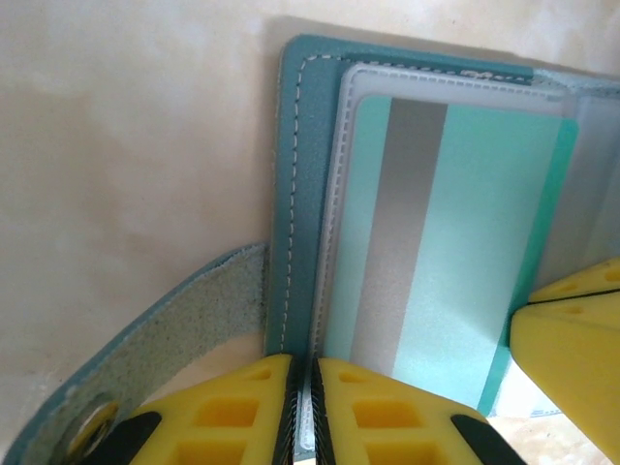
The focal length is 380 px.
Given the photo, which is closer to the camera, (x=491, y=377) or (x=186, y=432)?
(x=186, y=432)

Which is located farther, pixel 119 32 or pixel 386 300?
pixel 386 300

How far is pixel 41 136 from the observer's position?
65 millimetres

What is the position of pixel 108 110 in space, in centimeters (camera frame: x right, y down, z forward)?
(-3.5, -2.2, 6.7)

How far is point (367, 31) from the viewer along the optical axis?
0.08m

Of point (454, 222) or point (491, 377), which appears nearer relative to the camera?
point (454, 222)

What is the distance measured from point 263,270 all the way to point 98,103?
4.5 centimetres

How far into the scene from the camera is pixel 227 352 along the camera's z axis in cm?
9.0

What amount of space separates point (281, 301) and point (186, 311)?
2.0 centimetres

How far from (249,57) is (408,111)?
3.3 cm

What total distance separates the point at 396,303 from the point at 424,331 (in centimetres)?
1.3

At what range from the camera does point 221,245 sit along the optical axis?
81 mm

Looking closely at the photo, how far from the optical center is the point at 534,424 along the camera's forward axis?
13.9cm

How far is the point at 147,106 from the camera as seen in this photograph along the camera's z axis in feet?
0.23

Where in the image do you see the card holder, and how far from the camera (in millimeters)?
(295, 194), 77 millimeters

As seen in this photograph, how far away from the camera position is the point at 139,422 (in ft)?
0.20

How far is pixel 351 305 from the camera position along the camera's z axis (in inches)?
3.45

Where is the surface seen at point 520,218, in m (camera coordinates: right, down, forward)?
(0.053, -0.004, 0.093)
